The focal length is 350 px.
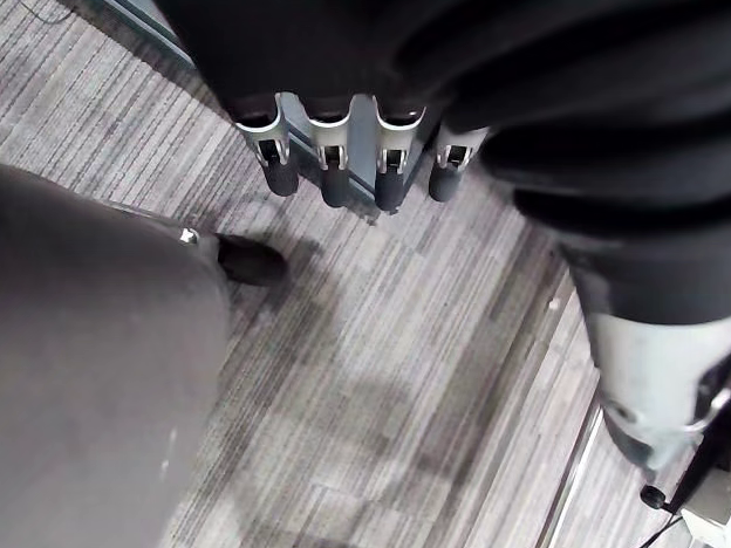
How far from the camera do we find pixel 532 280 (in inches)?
30.87

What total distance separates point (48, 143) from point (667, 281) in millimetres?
644

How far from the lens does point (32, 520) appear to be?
4.83 inches

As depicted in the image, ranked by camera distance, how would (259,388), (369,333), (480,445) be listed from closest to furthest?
(259,388)
(369,333)
(480,445)

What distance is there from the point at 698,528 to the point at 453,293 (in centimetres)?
108.9

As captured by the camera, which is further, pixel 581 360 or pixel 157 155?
pixel 581 360

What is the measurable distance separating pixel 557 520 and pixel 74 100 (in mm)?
1006

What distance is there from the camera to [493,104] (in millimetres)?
63

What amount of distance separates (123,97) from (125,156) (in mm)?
78

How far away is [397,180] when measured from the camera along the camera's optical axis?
163 mm

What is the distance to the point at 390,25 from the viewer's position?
6.3 centimetres

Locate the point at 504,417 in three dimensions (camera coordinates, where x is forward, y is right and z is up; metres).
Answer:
(0.761, 0.304, -0.314)

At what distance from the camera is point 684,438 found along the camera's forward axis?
11.1cm

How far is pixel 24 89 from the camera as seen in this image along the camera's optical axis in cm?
46.4

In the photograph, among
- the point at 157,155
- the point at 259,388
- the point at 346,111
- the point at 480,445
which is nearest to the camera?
the point at 346,111

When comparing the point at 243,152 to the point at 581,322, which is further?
the point at 581,322

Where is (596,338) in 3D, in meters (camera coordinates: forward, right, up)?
(0.098, 0.065, -0.018)

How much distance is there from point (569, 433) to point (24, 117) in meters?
1.157

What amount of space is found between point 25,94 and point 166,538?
64.0 centimetres

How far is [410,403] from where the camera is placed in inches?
26.64

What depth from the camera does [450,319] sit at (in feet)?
2.318

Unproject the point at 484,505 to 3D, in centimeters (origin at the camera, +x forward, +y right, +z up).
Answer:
(74.5, 25.6, -49.8)

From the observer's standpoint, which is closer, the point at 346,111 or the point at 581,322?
the point at 346,111
